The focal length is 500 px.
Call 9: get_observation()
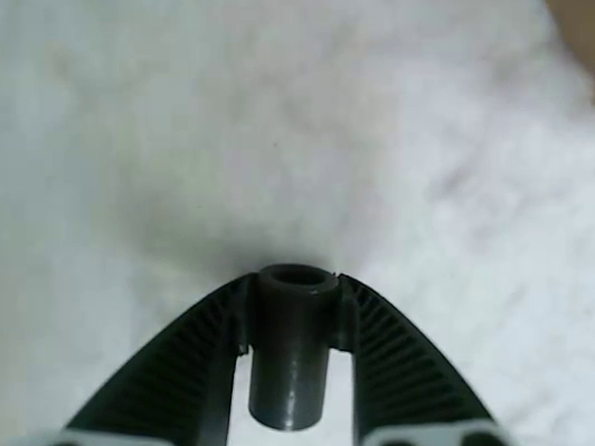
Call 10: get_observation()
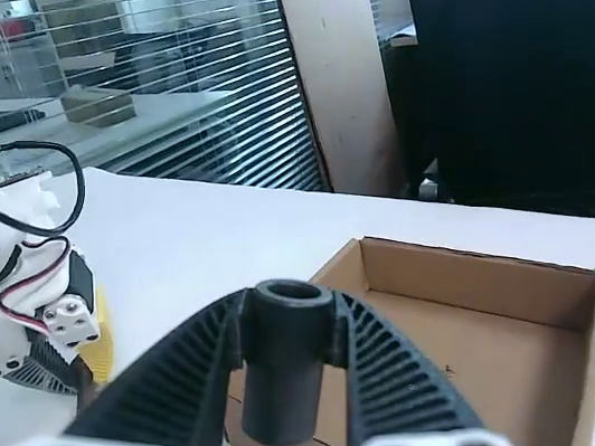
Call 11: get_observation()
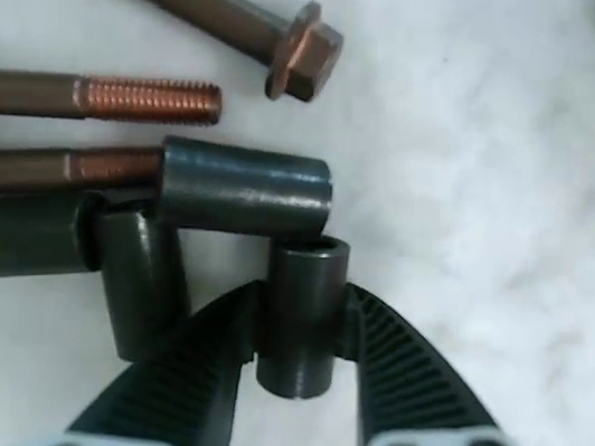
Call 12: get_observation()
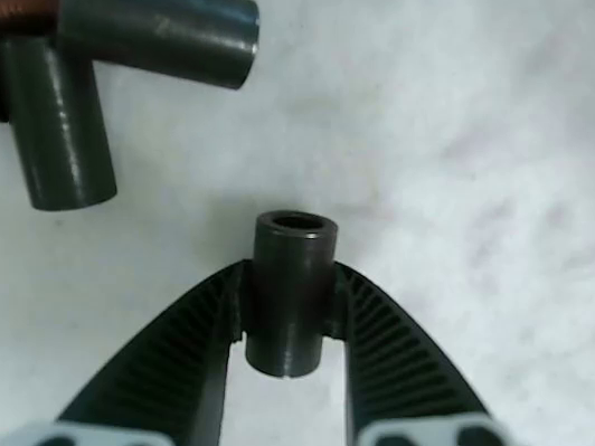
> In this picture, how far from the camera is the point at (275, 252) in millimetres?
Roughly 121 millimetres.
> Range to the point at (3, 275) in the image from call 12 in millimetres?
Roughly 151 millimetres.
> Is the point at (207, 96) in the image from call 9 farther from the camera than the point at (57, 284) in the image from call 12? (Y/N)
N.
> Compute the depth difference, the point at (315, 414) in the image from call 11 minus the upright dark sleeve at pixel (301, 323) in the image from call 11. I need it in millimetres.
Roughly 35 millimetres.
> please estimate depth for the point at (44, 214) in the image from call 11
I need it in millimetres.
Roughly 119 millimetres.
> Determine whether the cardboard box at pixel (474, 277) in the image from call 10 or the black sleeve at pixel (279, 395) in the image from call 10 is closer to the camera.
The black sleeve.
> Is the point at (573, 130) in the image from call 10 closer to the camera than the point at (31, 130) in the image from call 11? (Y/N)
N.
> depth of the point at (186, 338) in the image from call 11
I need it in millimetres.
Roughly 108 millimetres.
